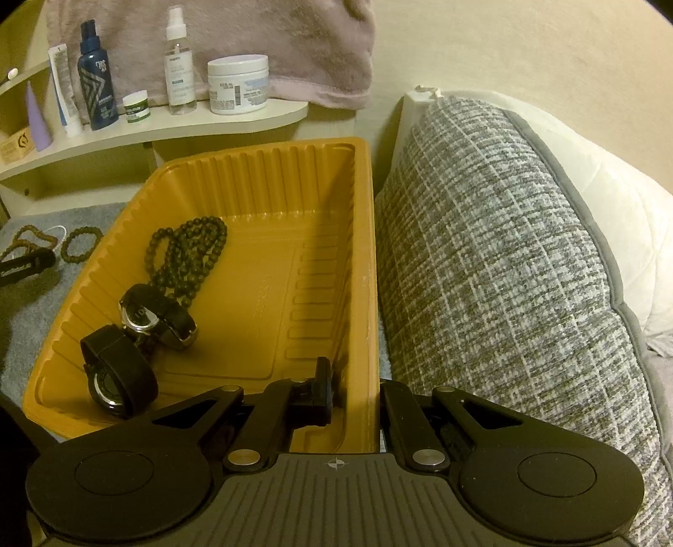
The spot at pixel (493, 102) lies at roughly 24.9 centimetres from the camera.
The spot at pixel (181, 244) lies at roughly 25.5 centimetres from the camera.
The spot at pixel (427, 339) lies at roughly 18.8 centimetres from the camera.
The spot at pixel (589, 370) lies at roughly 11.1 centimetres from the camera.
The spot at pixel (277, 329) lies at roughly 21.1 centimetres from the camera.
